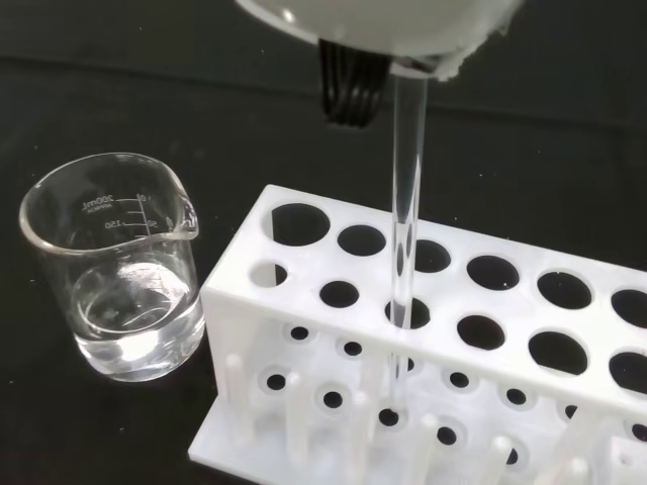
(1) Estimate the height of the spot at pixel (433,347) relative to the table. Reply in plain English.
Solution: The spot at pixel (433,347) is 3.4 inches above the table.
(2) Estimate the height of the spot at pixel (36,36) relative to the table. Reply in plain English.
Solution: Measured up from the table, the spot at pixel (36,36) is at 0.0 inches.
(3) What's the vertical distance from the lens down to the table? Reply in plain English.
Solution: The camera is 11.1 inches above the table.
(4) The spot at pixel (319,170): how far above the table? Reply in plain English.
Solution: Relative to the table, the height of the spot at pixel (319,170) is 0.0 inches.
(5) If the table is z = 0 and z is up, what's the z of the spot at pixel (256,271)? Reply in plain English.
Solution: Relative to the table, the height of the spot at pixel (256,271) is 3.4 inches.
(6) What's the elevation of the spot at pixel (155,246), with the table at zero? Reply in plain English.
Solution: Measured up from the table, the spot at pixel (155,246) is at 3.6 inches.
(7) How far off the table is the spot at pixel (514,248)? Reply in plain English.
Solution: The spot at pixel (514,248) is 3.5 inches above the table.
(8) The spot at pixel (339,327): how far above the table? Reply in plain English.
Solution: Relative to the table, the height of the spot at pixel (339,327) is 3.4 inches.
